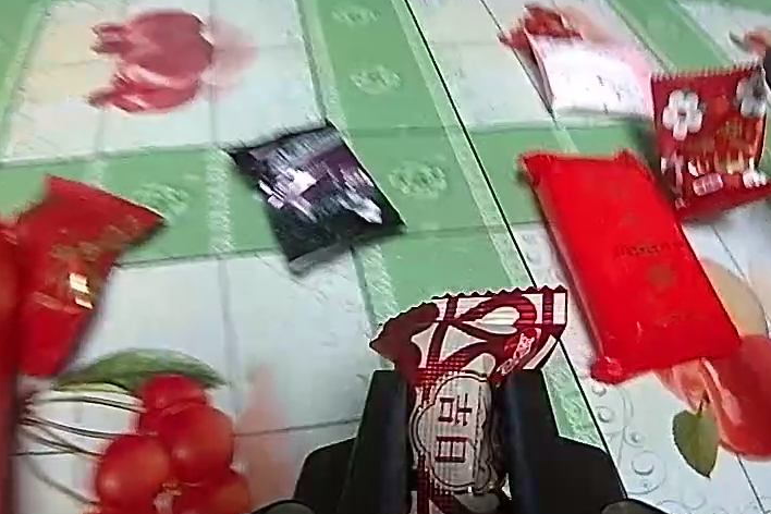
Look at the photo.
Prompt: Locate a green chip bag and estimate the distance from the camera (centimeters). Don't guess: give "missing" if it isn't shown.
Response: missing

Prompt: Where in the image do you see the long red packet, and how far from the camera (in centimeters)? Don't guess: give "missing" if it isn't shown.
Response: (629, 266), 23.2 centimeters

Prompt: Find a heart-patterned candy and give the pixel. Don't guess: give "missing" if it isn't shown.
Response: (461, 375)

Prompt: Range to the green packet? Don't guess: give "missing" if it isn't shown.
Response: missing

